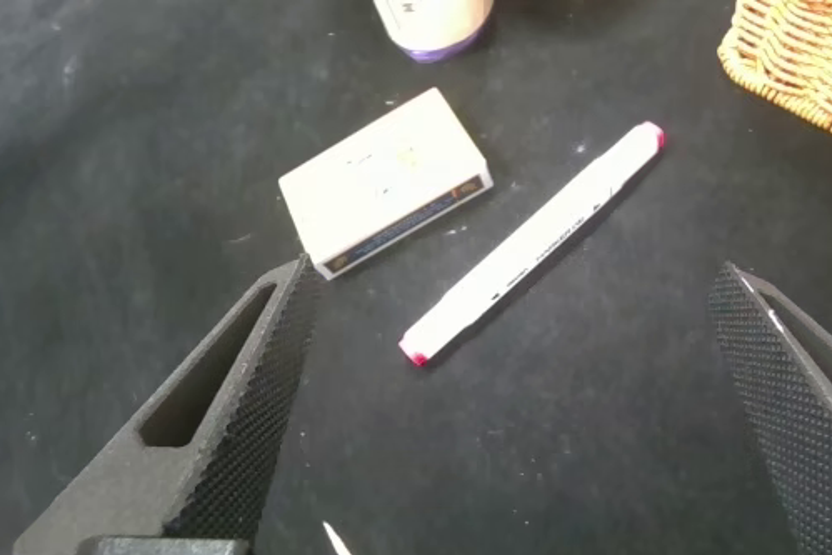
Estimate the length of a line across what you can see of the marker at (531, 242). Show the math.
Physical size ≈ 15.0 cm
Edges: (407, 355), (658, 129)
Size in pixels = sqrt((658 - 407)^2 + (355 - 129)^2) = 338 px
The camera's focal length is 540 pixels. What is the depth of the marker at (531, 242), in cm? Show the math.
Depth = focal length * physical size / size in pixels = 540 * 15.0 / 338 = 24.0 cm
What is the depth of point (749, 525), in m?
0.184
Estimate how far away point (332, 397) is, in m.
0.244
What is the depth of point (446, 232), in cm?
26.2
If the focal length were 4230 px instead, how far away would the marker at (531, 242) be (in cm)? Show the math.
Depth = focal length * physical size / size in pixels = 4230 * 15.0 / 338 = 187.7 cm
